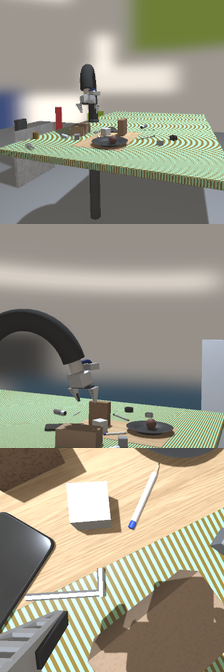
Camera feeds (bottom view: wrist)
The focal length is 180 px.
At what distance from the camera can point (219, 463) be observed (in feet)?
0.755

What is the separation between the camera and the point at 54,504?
23.2cm

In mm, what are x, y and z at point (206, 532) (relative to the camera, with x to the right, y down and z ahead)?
(126, -37, 230)

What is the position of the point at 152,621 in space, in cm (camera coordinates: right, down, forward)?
(3.9, 5.8, 17.4)

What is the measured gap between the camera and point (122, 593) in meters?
0.230

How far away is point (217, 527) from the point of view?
0.230m

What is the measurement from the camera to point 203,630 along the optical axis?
17.3 centimetres

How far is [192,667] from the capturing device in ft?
0.565

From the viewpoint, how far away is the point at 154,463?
0.760 feet

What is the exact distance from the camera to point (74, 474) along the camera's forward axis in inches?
9.17

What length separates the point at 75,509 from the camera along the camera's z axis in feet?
0.624

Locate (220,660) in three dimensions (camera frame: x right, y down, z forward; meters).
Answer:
(0.139, 0.128, 0.226)
